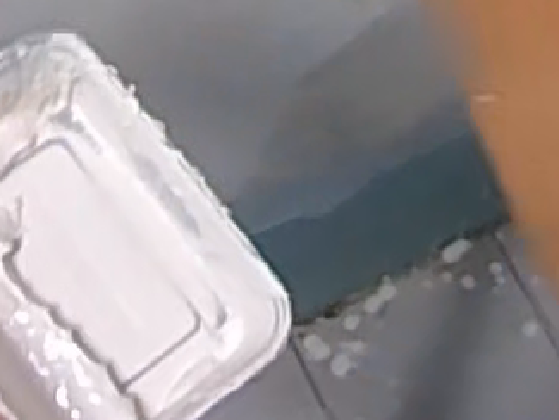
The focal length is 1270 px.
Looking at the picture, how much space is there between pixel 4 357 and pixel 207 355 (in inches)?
3.39

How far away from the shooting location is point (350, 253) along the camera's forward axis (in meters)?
1.554

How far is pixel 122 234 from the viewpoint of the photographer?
1.880ft

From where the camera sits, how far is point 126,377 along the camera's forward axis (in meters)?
0.551

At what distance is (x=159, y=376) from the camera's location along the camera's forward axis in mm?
557

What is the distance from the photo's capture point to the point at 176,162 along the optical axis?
21.05 inches

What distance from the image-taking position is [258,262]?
0.525m

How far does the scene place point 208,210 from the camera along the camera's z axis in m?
0.535

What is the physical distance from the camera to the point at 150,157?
21.32 inches

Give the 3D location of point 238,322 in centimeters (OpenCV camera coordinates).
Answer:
(-1.8, 4.9, 56.4)

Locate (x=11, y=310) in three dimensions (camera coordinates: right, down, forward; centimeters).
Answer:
(-11.4, 4.3, 54.9)

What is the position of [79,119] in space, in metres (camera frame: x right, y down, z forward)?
(-0.090, -0.041, 0.576)

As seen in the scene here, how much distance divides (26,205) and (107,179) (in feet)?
0.122

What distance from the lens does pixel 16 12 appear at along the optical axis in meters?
0.627
